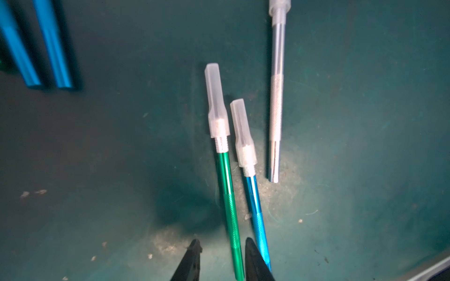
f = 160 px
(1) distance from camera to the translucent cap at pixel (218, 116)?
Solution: About 10.1 cm.
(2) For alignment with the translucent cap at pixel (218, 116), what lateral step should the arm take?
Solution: 0.3 cm to the left.
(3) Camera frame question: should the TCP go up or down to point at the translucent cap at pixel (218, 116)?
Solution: Camera frame says up.
